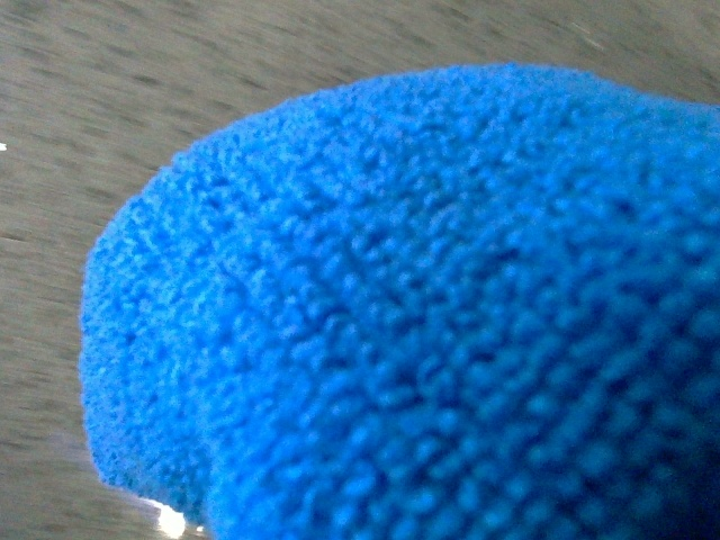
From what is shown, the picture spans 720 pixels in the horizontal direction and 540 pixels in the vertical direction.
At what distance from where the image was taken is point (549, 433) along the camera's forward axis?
0.203 feet

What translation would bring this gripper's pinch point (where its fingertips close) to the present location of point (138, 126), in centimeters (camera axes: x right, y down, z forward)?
(-6.1, -5.8, 0.6)

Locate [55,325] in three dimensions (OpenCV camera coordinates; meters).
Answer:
(-0.074, 0.012, 0.108)

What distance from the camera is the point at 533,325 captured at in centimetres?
6.6

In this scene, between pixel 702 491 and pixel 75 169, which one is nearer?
pixel 702 491

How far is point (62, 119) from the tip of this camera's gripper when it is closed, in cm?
9.8

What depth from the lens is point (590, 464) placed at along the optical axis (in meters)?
0.062

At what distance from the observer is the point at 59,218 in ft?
0.346

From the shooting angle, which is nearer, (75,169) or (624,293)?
(624,293)

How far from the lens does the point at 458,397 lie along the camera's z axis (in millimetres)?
64

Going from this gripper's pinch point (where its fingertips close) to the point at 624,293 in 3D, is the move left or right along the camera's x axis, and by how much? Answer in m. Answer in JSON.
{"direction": "right", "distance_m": 0.030}

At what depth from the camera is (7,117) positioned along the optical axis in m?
0.103

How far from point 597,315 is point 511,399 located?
18mm

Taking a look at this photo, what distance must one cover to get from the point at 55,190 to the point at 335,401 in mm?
88

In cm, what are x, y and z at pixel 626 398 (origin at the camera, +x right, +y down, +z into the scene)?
(3.7, 1.7, 6.2)

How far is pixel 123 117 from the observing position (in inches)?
4.17

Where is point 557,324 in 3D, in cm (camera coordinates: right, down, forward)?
(2.9, 0.7, 6.6)

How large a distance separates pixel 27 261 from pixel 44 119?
3.4 centimetres

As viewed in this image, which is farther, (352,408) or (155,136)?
(155,136)

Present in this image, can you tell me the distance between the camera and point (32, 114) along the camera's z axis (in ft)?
0.341

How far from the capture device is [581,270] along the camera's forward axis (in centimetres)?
6.4

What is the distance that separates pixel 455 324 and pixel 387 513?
2.9 centimetres
